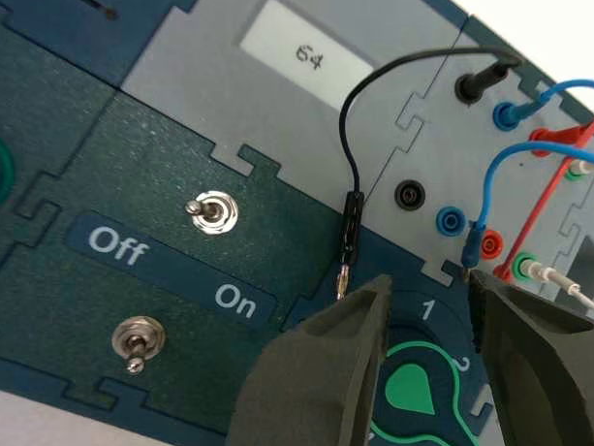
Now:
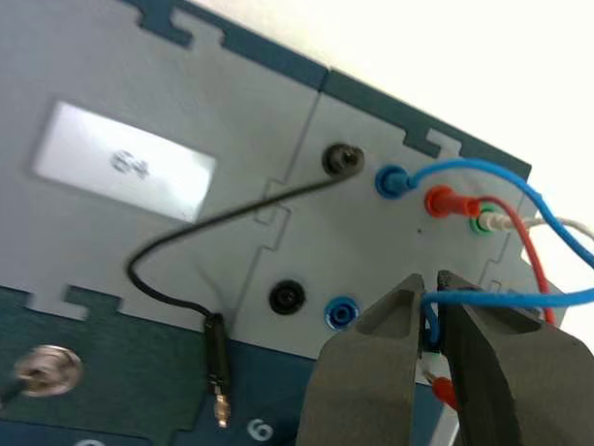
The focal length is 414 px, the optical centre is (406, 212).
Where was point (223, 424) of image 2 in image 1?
[339, 297]
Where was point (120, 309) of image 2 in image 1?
[278, 174]
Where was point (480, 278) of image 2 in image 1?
[563, 220]
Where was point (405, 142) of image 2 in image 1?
[520, 86]
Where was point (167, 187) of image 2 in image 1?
[331, 81]
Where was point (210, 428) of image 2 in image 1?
[326, 299]
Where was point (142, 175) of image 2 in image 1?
[315, 66]
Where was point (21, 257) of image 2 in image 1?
[215, 111]
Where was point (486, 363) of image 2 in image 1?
on the gripper
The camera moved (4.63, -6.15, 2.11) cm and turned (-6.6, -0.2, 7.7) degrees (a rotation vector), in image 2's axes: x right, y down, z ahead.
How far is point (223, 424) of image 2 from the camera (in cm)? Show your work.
Same point in image 1: (339, 297)
Lens distortion: small
Without the rotation = (339, 297) rotated by (6.6, 0.2, -7.7) degrees = (350, 256)
Disparity in y = 256 - 424 = -168 px
Pixels from centre = 256 - 212 = 44 px
Depth = (focal length · move down - pixels from centre · move ahead) / disparity = (414 · (-6.15) - 44 · 2.11) / (-168) = (-2546.1 - 92.84) / (-168) = -2638.94 / (-168) = 15.7 cm
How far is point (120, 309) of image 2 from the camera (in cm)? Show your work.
Same point in image 1: (278, 174)
Lens distortion: small
Without the rotation = (278, 174) rotated by (6.6, 0.2, -7.7) degrees = (270, 143)
Disparity in y = 143 - 309 = -166 px
Pixels from centre = 143 - 212 = -69 px
Depth = (focal length · move down - pixels from centre · move ahead) / disparity = (414 · (-6.15) - (-69) · 2.11) / (-166) = (-2546.1 - (-145.59)) / (-166) = -2400.51 / (-166) = 14.5 cm
